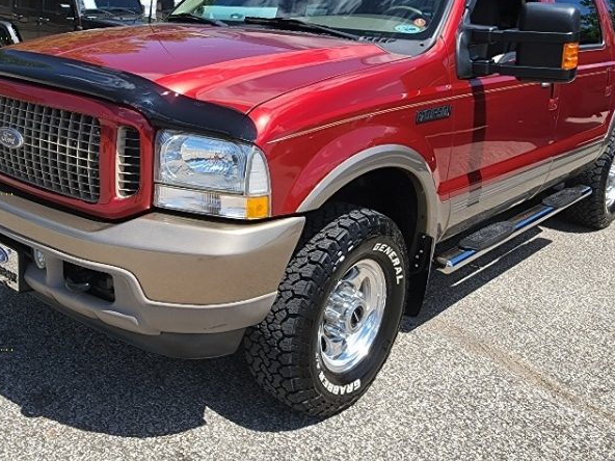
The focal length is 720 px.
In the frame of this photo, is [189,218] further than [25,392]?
No

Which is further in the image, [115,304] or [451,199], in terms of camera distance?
[451,199]

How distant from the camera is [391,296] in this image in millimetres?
3127

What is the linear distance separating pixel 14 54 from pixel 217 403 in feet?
5.53

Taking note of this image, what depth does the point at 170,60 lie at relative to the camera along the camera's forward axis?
8.88 ft

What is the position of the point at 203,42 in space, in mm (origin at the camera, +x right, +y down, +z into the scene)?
(-453, -819, 3065)

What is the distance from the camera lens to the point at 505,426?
302cm

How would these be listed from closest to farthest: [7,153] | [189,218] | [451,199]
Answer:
[189,218] < [7,153] < [451,199]

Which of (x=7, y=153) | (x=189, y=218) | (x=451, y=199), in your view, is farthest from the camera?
(x=451, y=199)

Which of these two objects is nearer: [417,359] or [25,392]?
[25,392]

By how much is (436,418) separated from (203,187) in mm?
1451

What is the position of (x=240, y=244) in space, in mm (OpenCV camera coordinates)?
(-221, 45, 2347)

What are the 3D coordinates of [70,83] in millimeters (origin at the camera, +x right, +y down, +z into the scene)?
(-848, -525, 2518)

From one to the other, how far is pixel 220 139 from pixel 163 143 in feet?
0.64

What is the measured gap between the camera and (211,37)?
10.4 ft

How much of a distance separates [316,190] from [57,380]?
1469mm

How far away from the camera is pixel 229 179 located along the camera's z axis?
7.78ft

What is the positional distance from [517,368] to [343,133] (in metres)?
1.61

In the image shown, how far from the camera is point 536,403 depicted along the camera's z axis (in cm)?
322

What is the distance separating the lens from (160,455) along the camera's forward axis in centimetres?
269

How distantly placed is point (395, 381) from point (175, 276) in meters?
1.41

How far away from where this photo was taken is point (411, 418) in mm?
3033

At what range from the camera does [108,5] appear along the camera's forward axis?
13.4m
